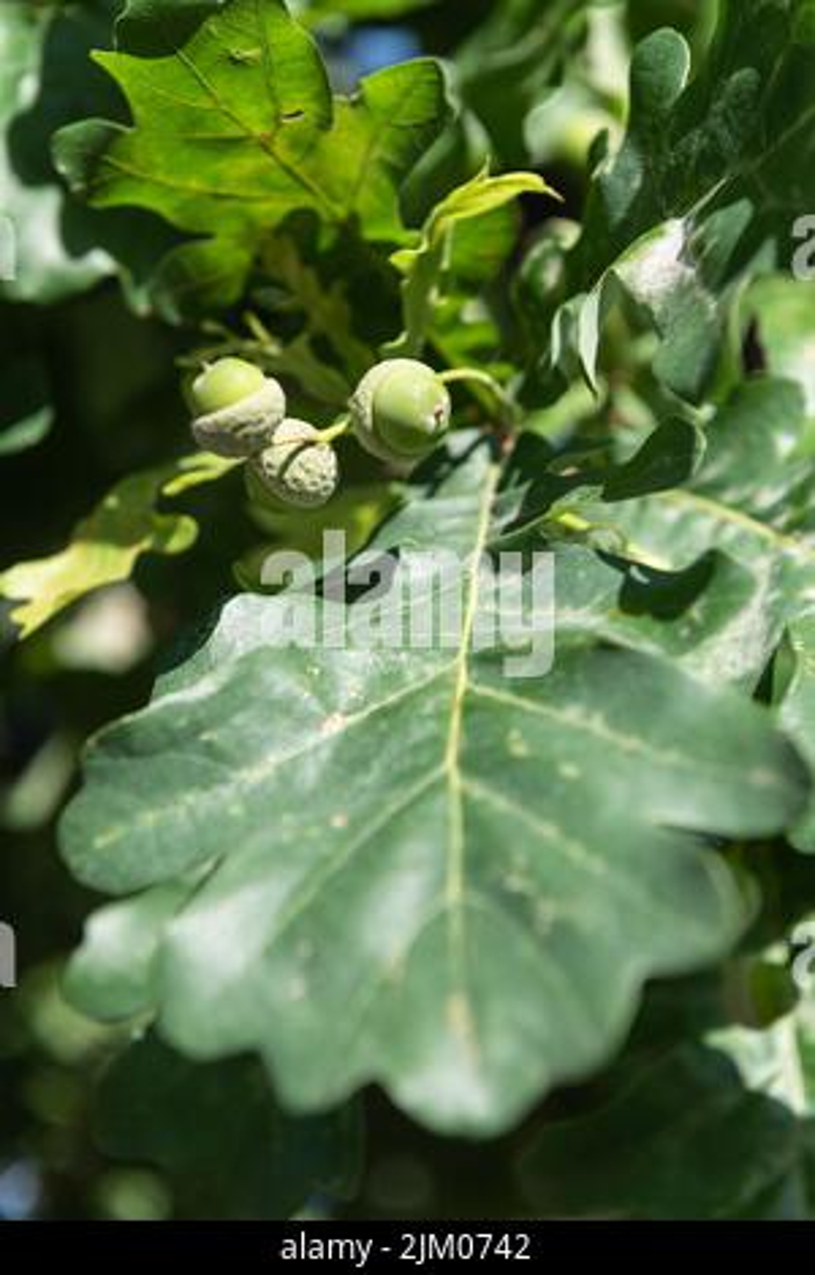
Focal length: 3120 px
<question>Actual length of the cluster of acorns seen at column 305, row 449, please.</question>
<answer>0.042m</answer>
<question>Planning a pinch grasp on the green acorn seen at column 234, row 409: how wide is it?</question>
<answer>0.015m</answer>
